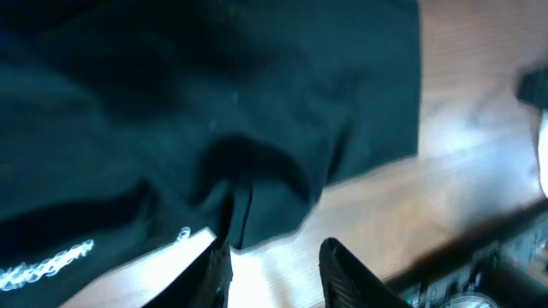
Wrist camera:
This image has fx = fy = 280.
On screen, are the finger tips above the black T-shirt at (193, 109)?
no

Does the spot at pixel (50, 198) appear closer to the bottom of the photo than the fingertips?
no

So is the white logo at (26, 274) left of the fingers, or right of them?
left

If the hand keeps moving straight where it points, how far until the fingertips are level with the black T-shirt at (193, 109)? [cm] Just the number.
8.6

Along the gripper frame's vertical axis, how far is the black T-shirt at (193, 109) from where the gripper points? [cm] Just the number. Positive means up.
2.4

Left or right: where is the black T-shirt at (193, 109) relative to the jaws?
left

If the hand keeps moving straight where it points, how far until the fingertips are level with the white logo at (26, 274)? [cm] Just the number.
3.0

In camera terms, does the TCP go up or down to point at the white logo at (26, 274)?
down

